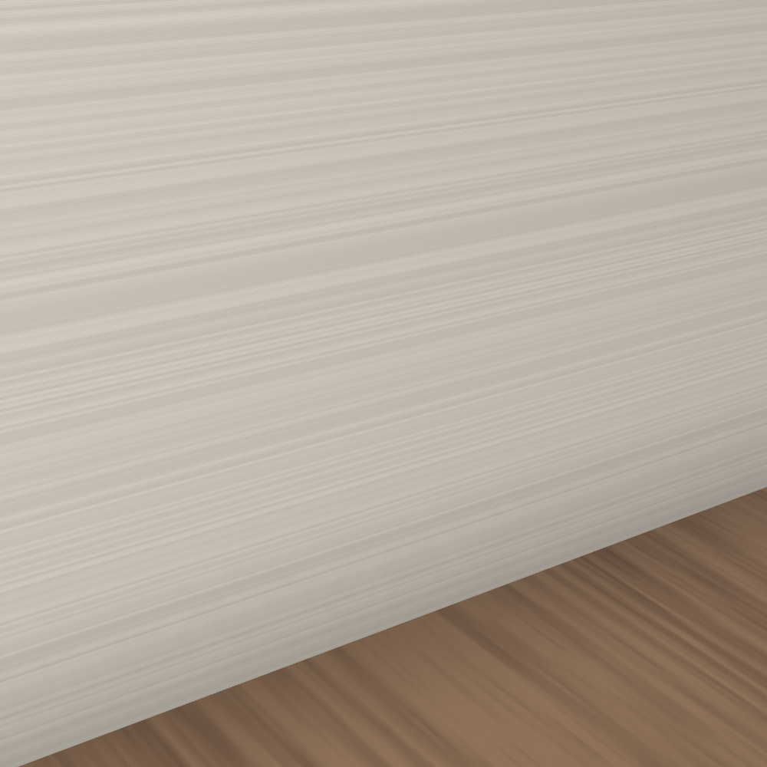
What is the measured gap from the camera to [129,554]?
0.282 m

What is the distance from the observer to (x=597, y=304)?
34.1 cm

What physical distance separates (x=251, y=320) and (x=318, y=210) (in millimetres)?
24

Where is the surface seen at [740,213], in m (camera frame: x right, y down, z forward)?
(0.084, -0.040, 0.363)

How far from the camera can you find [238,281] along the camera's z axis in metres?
0.278

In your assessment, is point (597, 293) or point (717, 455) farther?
point (717, 455)

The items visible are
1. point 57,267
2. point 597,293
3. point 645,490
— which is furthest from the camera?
point 645,490

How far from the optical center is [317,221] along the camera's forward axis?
0.285m

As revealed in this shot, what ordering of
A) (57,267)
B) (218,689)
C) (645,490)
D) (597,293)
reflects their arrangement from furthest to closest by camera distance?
1. (645,490)
2. (597,293)
3. (218,689)
4. (57,267)

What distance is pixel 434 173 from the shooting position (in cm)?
29.9

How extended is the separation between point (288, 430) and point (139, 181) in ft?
0.201

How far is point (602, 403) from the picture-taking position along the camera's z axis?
353mm

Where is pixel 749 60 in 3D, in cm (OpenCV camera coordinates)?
(8.2, -7.2, 34.8)

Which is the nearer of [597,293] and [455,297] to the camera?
[455,297]

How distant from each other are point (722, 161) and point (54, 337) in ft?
0.551

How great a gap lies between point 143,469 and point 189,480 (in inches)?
0.41

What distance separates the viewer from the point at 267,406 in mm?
292

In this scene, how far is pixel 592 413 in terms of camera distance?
0.352 m

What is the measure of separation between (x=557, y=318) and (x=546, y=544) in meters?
0.056

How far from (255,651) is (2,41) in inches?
5.23

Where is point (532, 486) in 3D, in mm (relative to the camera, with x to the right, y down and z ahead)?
(33, 23, 347)

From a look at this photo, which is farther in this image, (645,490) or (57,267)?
(645,490)

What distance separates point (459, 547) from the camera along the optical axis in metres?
0.338
